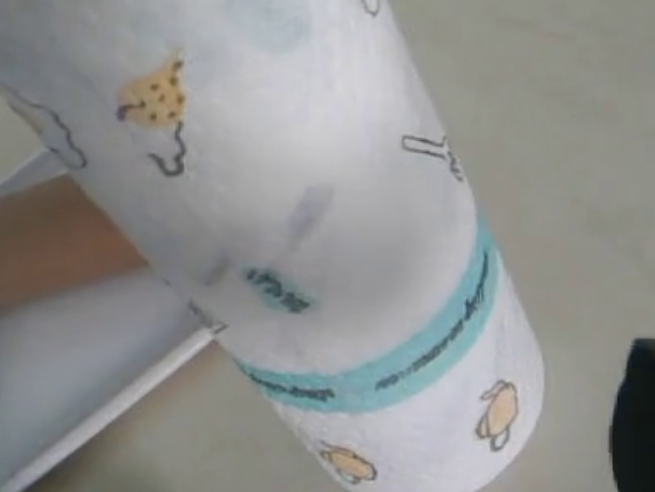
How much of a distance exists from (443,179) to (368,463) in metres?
0.095

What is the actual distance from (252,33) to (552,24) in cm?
26.9

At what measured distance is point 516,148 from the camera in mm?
347

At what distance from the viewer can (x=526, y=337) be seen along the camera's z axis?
0.265 m

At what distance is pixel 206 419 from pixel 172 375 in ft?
0.095

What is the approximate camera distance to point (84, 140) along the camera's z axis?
0.535ft

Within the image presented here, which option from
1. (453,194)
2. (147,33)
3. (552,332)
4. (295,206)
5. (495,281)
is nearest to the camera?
(147,33)

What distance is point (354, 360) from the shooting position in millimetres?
214

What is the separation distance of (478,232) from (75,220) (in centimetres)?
19.6

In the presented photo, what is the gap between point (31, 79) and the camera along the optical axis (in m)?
0.152

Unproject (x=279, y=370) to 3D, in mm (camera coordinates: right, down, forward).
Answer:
(-13, 32, 222)

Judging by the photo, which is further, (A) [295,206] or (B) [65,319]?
(B) [65,319]

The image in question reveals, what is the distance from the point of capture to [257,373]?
0.758 feet

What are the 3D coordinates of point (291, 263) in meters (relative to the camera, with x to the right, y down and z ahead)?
(-0.008, 0.004, 0.189)

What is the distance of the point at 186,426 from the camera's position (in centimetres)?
32.8

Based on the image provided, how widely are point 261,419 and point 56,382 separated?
0.104 metres

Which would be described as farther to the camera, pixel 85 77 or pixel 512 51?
pixel 512 51

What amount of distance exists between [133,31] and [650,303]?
20.6cm

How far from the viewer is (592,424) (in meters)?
0.267

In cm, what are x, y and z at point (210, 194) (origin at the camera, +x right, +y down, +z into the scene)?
(-2.4, -1.1, 17.2)

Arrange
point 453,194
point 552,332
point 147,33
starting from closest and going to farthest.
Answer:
point 147,33
point 453,194
point 552,332

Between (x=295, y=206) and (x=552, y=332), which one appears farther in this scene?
(x=552, y=332)

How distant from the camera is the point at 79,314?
385 millimetres
